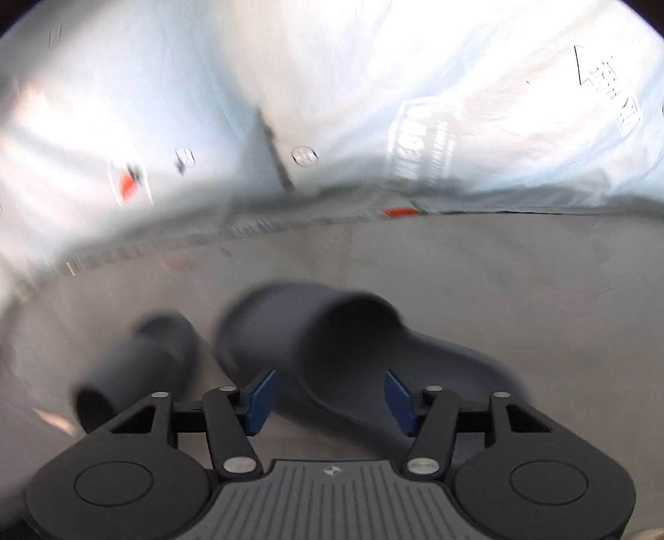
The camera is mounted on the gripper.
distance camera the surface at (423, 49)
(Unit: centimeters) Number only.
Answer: 22.9
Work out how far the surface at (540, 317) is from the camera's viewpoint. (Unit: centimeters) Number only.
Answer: 23.8
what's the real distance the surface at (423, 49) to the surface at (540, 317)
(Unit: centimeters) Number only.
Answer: 29.1
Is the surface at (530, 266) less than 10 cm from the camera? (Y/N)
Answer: N.
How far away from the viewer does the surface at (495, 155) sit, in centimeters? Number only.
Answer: 31.3
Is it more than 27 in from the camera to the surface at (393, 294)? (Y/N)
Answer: N.
